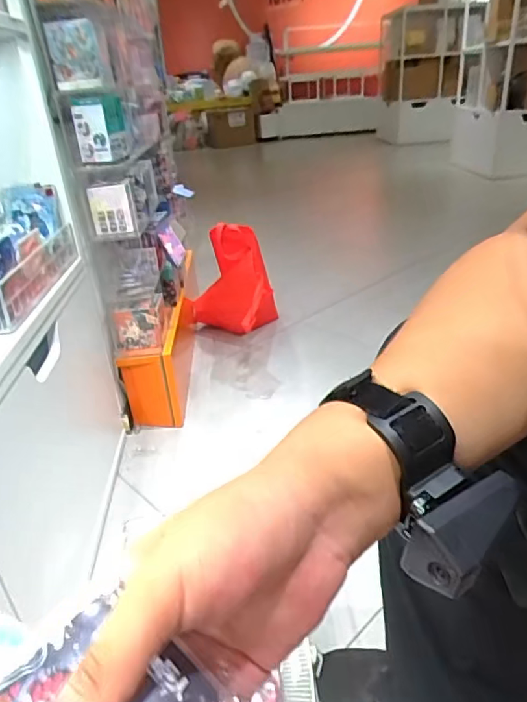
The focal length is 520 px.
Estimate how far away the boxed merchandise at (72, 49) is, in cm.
98.2
